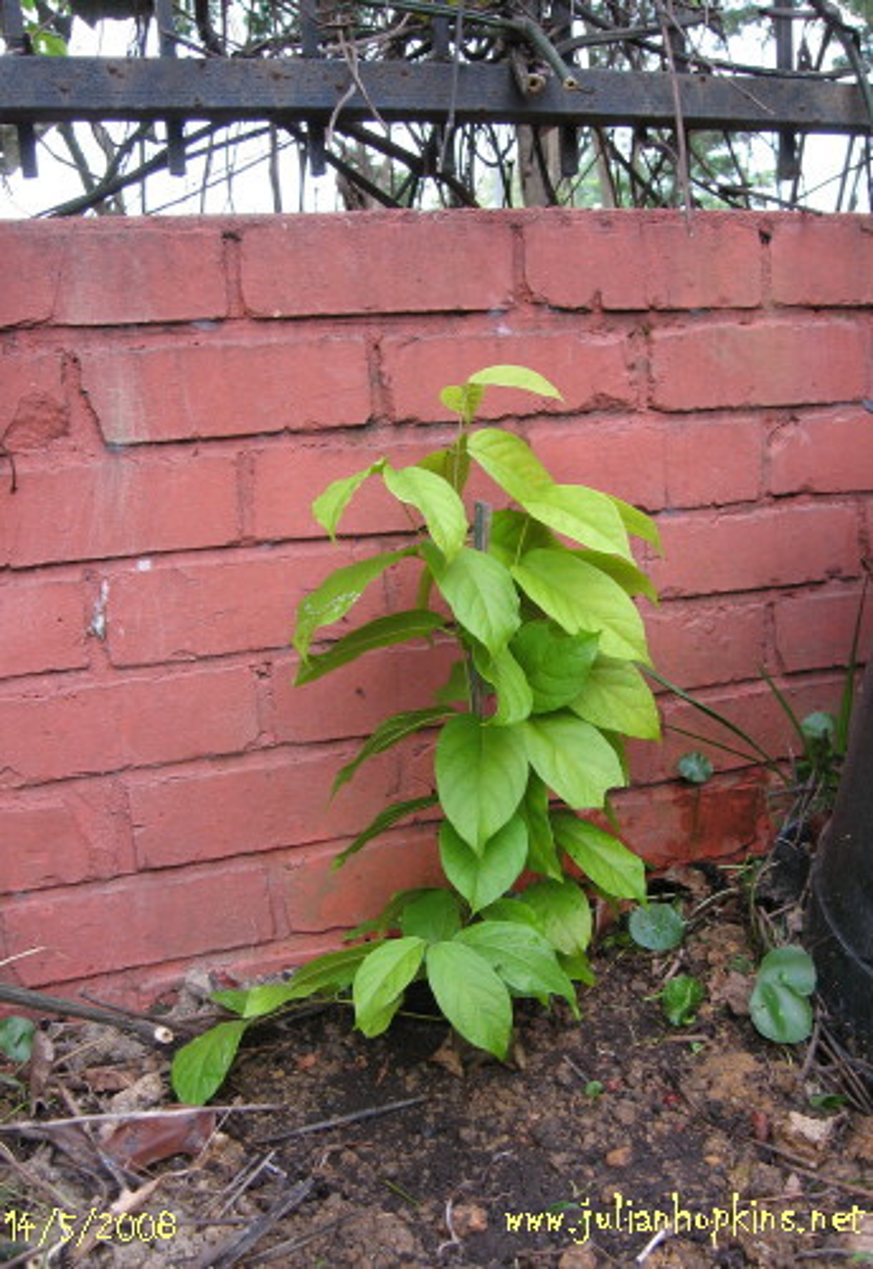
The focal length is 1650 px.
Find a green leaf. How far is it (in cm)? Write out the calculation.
Location: (369, 640)
Edge pixels: (295, 678), (437, 612)
Span in pixels = sqrt((437 - 295)**2 + (678 - 612)**2) = 157 px
Physical span ~ 11.5 cm
Distance from the camera = focal length * physical span / span in pixels = 1650 * 11.5 / 157 = 120.9 cm
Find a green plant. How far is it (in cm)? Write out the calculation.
Location: (483, 737)
Edge pixels: (442, 1011), (549, 387)
Span in pixels = sqrt((549 - 442)**2 + (1011 - 387)**2) = 633 px
Physical span ~ 44.6 cm
Distance from the camera = focal length * physical span / span in pixels = 1650 * 44.6 / 633 = 116.3 cm
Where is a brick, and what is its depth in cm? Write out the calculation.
Location: (227, 387)
Edge pixels: (90, 394), (369, 381)
Span in pixels = sqrt((369 - 90)**2 + (394 - 381)**2) = 279 px
Physical span ~ 21.6 cm
Distance from the camera = focal length * physical span / span in pixels = 1650 * 21.6 / 279 = 127.7 cm
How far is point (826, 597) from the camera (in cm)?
146.4
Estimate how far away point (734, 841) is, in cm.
148.3
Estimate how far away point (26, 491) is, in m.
1.256
